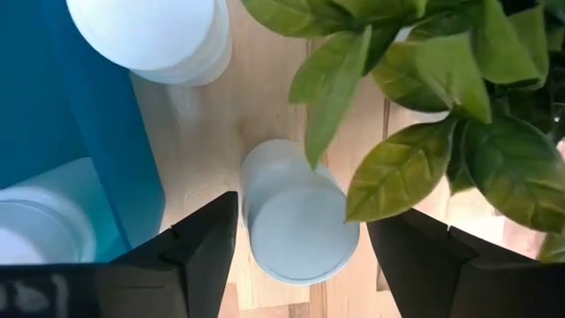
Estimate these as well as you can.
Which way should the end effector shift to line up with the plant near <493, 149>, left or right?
right
